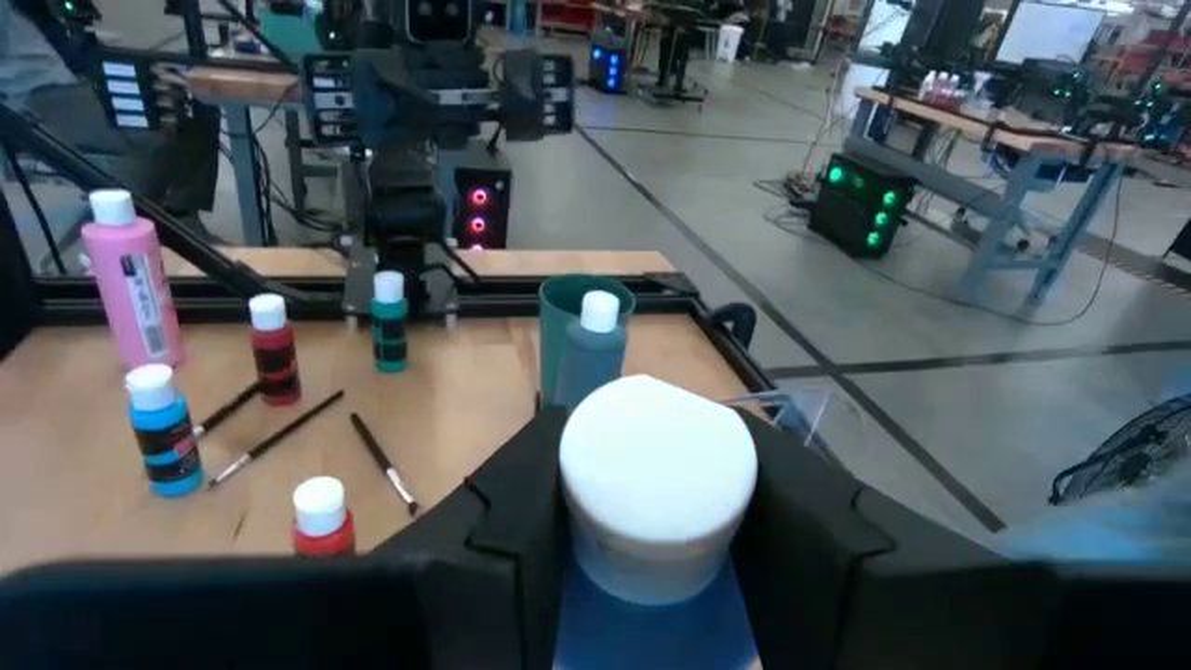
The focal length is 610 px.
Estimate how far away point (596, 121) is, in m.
5.402
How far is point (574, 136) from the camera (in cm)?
484.3
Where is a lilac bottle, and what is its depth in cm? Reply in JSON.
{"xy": [121, 242], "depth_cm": 49.5}
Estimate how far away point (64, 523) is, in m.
0.413
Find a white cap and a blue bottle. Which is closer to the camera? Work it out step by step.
White cap: at (321, 510), depth ≈ 33.6 cm
Blue bottle: at (159, 412), depth ≈ 41.1 cm
Comparison: 33.6 < 41.1
Closer to the camera: white cap
